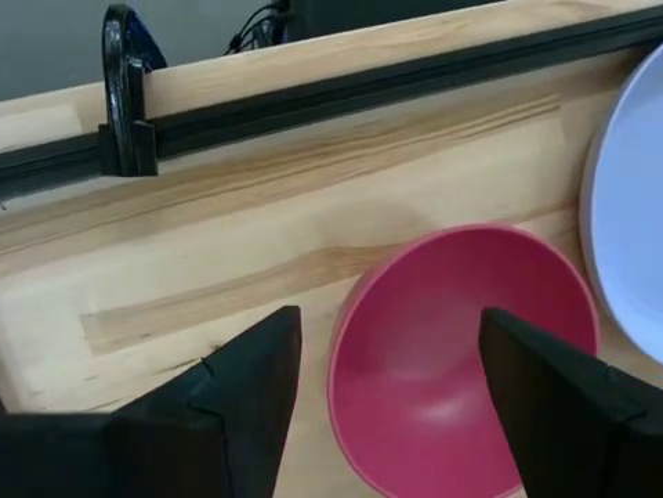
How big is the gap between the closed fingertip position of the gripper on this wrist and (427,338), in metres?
0.184

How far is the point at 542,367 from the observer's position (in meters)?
0.075

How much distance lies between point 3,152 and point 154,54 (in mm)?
91

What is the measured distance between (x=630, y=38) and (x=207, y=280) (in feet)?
1.032

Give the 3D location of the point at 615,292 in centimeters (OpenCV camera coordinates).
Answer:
(21.0, 3.2, 31.7)

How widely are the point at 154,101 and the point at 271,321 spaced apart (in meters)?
0.198

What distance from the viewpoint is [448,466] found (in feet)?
0.818

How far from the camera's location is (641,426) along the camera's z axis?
54 millimetres

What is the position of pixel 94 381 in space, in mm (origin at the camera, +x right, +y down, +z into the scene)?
(-136, 76, 263)

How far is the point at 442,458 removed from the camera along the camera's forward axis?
254mm

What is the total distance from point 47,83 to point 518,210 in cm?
101.4

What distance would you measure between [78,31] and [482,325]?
110.7 centimetres

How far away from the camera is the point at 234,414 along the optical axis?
65 mm

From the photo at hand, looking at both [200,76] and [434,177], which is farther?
[434,177]

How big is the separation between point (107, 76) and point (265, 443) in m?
0.196

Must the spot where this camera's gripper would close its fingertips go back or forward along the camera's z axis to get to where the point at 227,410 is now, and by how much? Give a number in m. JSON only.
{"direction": "back", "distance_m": 0.046}

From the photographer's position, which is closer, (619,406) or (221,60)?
(619,406)

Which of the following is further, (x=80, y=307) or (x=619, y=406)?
(x=80, y=307)

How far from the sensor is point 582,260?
315mm

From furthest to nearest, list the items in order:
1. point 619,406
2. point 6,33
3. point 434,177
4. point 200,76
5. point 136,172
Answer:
point 6,33, point 434,177, point 200,76, point 136,172, point 619,406

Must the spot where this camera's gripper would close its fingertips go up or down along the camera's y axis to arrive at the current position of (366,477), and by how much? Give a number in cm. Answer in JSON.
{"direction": "down", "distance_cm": 9.4}

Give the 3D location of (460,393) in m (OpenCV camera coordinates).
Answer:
(0.084, 0.094, 0.285)

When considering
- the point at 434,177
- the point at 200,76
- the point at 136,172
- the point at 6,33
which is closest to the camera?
the point at 136,172

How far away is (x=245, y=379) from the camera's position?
0.228ft

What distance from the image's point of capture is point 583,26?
0.280m

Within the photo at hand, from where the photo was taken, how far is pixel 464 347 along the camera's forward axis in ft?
0.941

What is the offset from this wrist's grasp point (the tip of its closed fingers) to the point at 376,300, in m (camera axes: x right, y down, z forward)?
(0.009, 0.010, 0.145)
